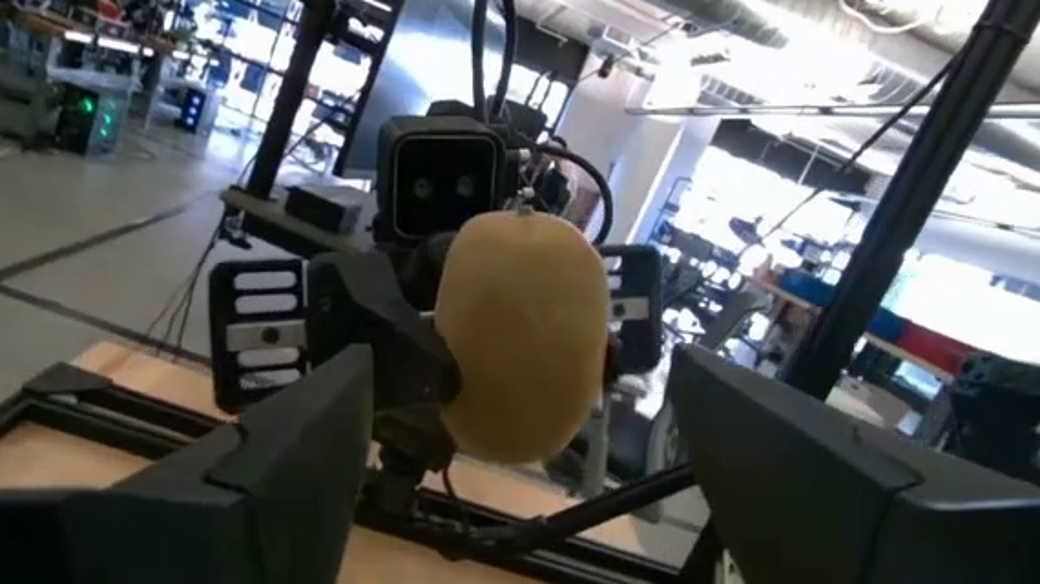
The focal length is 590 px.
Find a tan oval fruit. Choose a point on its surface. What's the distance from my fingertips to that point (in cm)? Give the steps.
Where the fingertips would meet: pixel (519, 364), depth ≈ 11.0 cm
Tan oval fruit: pixel (522, 298), depth ≈ 14.9 cm
Ahead = object depth − fingertip depth = 14.9 − 11.0 = 3.9 cm
Right of the fingertips ≈ 0.5 cm
Down from the fingertips ≈ -1.0 cm
Distance = √(ahead² + right² + down²) = √(3.9² + 0.5² + (-1.0)²) = 4.1 cm
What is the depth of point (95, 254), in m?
2.908
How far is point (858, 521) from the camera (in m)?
0.062
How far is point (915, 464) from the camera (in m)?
0.063
